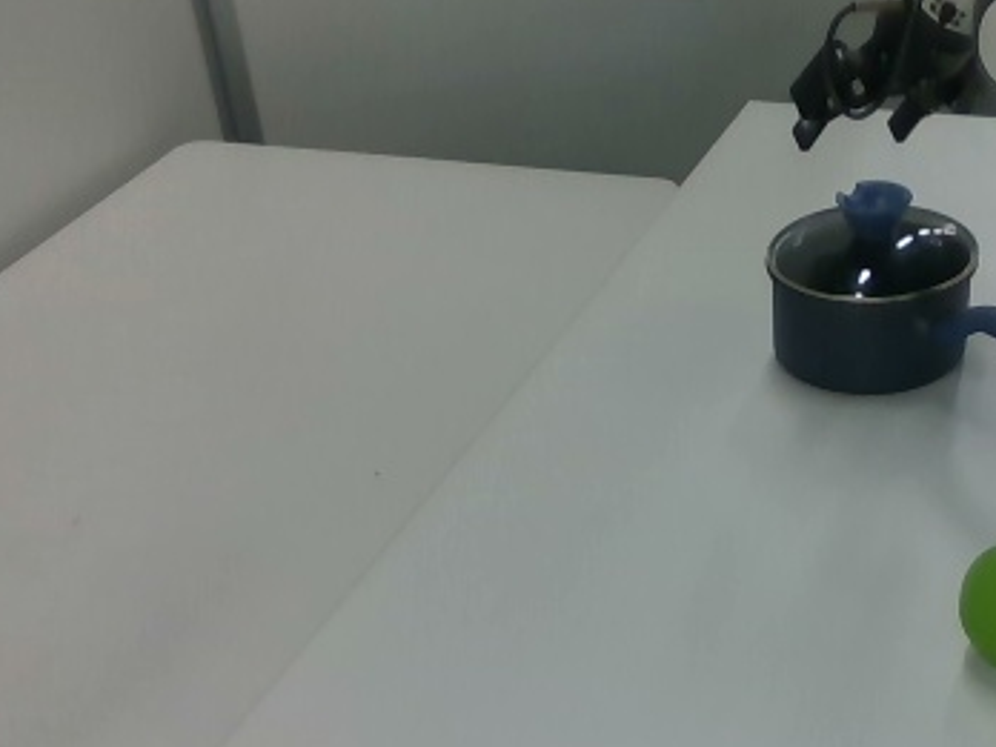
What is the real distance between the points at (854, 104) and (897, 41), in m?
0.066
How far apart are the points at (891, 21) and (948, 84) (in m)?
0.132
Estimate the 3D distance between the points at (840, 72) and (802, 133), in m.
0.081
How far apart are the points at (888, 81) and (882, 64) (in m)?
0.019
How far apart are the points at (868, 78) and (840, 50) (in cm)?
3.6
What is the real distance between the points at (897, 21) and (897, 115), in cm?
15.2
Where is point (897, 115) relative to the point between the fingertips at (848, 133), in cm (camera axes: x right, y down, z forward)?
4.0, -1.7, 1.2
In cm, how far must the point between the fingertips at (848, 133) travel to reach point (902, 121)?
4.6
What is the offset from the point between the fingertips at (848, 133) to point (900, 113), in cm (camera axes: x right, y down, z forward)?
4.2, -1.8, 0.8
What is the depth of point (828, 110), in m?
1.318
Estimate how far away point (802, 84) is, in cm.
130.7
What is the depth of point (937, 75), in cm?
127.5
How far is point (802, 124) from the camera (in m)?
1.344
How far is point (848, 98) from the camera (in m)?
1.312
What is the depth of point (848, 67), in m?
1.269
